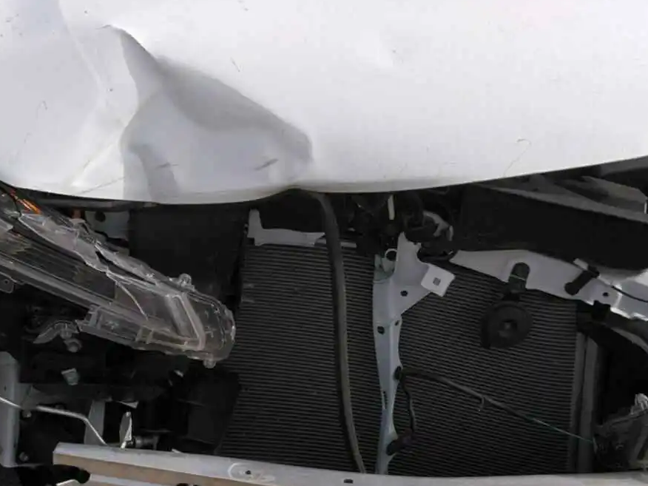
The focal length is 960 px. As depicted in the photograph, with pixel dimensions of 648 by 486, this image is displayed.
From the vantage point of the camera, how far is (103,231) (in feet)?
5.61

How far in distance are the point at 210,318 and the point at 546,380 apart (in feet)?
2.30

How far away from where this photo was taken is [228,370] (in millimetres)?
1792

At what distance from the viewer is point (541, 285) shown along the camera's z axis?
1.81 meters

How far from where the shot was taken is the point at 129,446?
5.38 ft

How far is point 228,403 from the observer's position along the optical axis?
175 cm

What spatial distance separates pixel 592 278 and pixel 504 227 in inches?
8.5

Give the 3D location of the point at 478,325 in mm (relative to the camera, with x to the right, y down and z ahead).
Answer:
(294, 156, 1833)

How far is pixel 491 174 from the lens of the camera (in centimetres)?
159

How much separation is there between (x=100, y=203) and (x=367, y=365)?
1.96ft

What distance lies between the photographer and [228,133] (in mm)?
1619

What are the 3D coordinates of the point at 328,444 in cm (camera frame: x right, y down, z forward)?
(1, 39, 184)

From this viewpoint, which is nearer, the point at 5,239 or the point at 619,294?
the point at 5,239

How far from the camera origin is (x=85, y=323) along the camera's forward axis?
59.9 inches

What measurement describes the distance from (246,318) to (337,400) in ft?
0.76

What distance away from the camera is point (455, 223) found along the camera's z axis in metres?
1.74

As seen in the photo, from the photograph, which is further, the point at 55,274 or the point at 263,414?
the point at 263,414

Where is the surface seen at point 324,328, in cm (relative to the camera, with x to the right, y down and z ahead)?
(0, 16, 181)

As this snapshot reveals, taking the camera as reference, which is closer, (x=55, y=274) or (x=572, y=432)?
(x=55, y=274)

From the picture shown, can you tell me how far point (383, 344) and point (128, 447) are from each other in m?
0.52

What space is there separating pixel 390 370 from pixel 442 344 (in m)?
0.11
